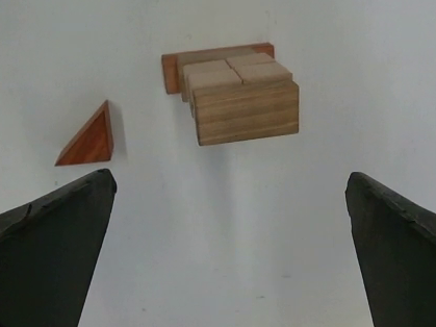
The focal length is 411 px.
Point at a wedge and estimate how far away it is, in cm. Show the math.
Pixel: (90, 136)
Edges: (79, 131), (111, 158)
Span in the image = √((111 − 79)² + (158 − 131)²) = 42 px
Physical span ≈ 3.1 cm
Depth = focal length × physical span / span in the image = 411 × 3.1 / 42 = 30.3 cm
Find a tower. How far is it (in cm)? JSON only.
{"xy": [235, 95], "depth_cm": 22.7}
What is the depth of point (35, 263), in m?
0.096
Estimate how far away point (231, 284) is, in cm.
42.7
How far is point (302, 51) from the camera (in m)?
0.350
